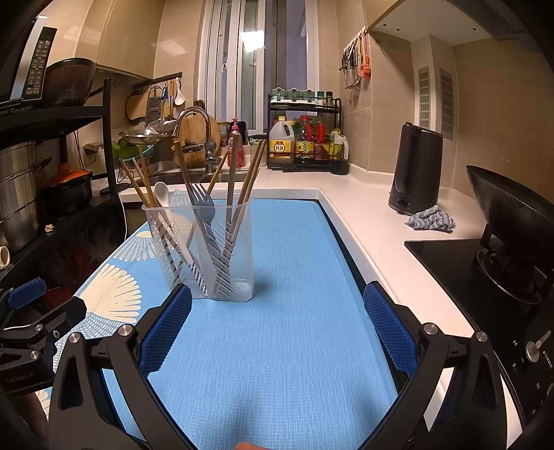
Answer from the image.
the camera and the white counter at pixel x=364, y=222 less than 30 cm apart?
no
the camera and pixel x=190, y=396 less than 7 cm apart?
no
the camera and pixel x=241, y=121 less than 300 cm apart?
yes
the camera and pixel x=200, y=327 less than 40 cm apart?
yes
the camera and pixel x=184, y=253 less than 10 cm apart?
no
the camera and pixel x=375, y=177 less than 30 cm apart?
no
